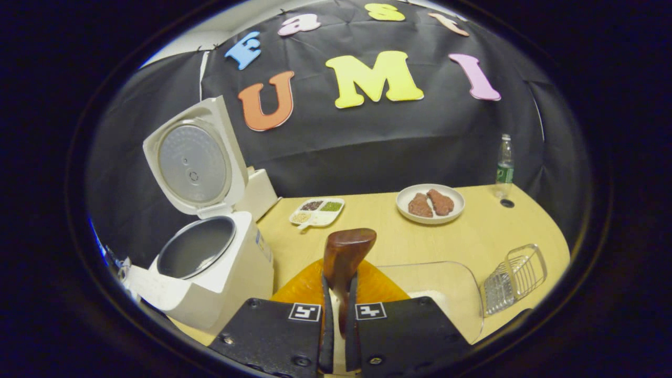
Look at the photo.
The distance from the camera to the table at x=472, y=236 comes out to 0.270 meters.
The distance from the camera to pixel x=293, y=214 is 0.519 meters.
In camera coordinates, the wooden spoon at x=347, y=247 has a depth of 0.086 meters.
The vector from the cooker at x=220, y=268 to the wooden spoon at x=347, y=247 has a length of 0.171 meters.
The distance from the camera to the cooker at x=220, y=268 comes out to 0.146 meters.
Looking through the camera, pixel x=274, y=183 is about 0.755 meters away.
Depth-wise, of pixel x=443, y=235 and pixel x=234, y=293, the nearer is pixel x=234, y=293.
